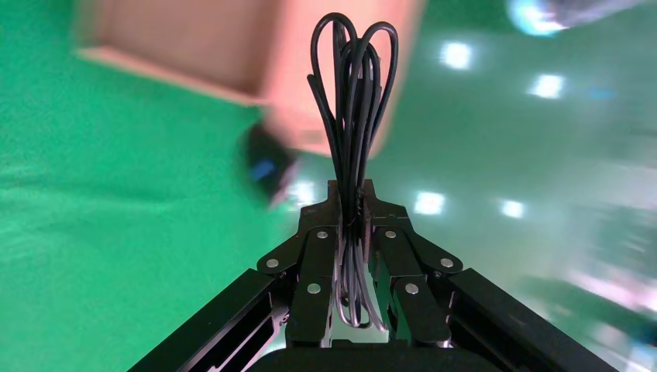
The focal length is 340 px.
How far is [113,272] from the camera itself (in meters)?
0.406

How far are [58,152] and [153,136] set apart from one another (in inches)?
3.67

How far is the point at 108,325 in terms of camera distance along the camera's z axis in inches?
16.30

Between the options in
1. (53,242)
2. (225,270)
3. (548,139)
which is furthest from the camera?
(548,139)

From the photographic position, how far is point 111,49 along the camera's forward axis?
0.361m

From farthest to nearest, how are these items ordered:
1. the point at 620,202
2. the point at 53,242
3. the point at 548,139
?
the point at 620,202 → the point at 548,139 → the point at 53,242

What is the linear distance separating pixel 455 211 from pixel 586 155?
51.7 centimetres

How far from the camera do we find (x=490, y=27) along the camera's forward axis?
636 millimetres

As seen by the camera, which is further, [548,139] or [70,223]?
[548,139]

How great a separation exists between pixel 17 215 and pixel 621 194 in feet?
4.637

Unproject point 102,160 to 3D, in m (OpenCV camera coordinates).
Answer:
(-0.257, -0.033, 0.378)

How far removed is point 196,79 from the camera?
0.408 meters

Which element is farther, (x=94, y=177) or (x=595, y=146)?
(x=595, y=146)

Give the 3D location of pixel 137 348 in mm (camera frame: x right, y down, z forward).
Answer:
(-253, 207, 438)

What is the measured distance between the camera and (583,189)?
948 millimetres

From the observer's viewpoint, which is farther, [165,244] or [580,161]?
[580,161]

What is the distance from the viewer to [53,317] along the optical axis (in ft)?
1.262

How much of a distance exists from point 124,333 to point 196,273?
111 mm

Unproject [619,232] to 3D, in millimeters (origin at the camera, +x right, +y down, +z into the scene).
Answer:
(918, 137, 1064)

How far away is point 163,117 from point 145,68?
0.184 feet

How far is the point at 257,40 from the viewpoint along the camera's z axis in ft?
1.418

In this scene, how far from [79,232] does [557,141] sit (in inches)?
38.51

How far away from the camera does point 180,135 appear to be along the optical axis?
413 mm
